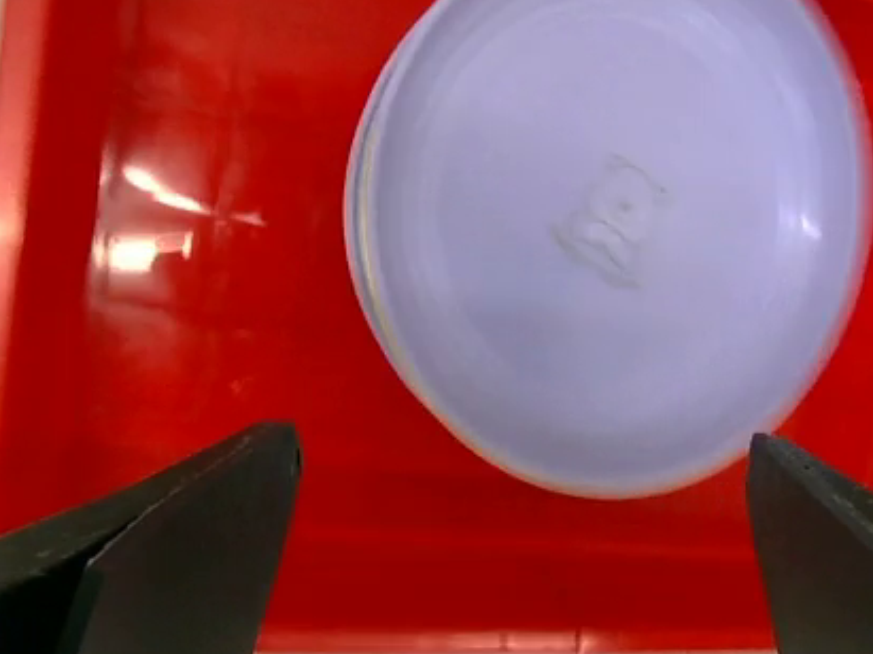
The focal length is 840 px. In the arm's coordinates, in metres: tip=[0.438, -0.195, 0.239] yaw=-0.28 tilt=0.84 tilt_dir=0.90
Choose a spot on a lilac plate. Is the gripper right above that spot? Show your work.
Lilac plate: pixel (608, 207)
Spot straight below the gripper: (337, 332)
Gap right in the image ≈ 0.089 m
Gap up in the image ≈ 0.051 m
Image right, in the arm's axes = (cos(yaw), sin(yaw)) = (cos(-0.28), sin(-0.28)) = (0.961, -0.276)
Image up, in the arm's axes = (-sin(yaw), cos(yaw)) = (0.276, 0.961)
Move = gap right × image right + gap up × image up = 0.089 × (0.961, -0.276) + 0.051 × (0.276, 0.961) = (0.100, 0.024) m
Goal = tip + move = (0.438, -0.195) + (0.100, 0.024) = (0.538, -0.171) m
Distance to move = √(0.100² + 0.024²) = 0.103 m
Lined up (within 0.02 m)? 0.103 ≥ 0.02, so no
